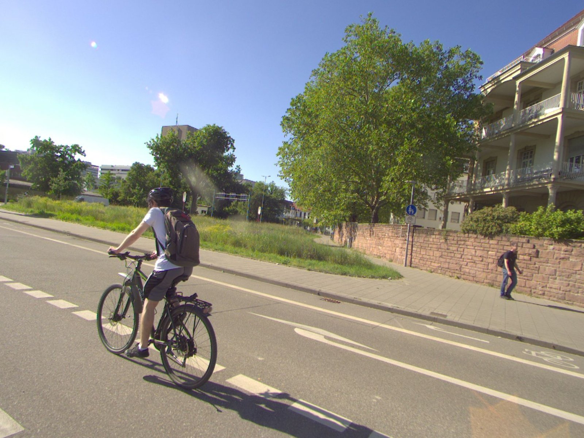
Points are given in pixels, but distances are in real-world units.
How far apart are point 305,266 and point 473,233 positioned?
835 centimetres

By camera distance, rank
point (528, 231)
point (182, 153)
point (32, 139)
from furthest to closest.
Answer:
point (32, 139) → point (182, 153) → point (528, 231)

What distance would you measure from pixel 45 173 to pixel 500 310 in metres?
72.8

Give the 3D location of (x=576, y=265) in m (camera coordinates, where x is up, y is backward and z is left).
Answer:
(-1.60, -13.00, -10.05)

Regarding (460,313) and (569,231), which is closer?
(460,313)

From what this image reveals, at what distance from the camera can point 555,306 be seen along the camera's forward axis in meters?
12.1

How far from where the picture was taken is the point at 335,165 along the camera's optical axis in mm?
31217

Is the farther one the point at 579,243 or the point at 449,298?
the point at 579,243

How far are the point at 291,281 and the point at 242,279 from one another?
1457 millimetres

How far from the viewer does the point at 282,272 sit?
12173 mm

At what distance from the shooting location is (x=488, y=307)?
34.0ft

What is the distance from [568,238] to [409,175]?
45.6ft

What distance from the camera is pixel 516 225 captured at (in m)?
15.3

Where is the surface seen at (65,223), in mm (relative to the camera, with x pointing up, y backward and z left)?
(-264, -21064, 13496)

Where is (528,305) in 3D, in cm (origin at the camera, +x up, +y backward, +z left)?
(-265, -1163, -752)

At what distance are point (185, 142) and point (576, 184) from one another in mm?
34585

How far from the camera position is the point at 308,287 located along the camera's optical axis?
10.1 meters

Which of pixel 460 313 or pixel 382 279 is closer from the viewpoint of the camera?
pixel 460 313

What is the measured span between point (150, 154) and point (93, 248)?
92.4ft

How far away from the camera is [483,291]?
1355cm

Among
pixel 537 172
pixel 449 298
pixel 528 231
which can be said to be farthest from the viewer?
pixel 537 172

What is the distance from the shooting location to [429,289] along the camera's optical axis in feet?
40.7

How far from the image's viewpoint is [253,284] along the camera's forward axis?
9.89 m
